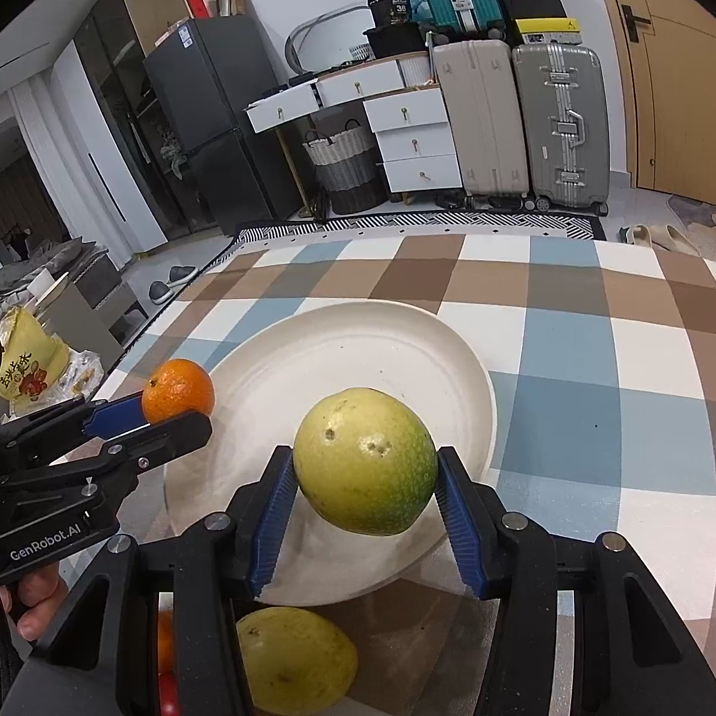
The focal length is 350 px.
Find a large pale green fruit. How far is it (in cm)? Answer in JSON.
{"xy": [365, 456], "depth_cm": 9.9}
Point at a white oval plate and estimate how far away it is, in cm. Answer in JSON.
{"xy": [397, 349], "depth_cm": 22.7}
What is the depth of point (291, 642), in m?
0.090
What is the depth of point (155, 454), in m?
0.126
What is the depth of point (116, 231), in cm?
264.5
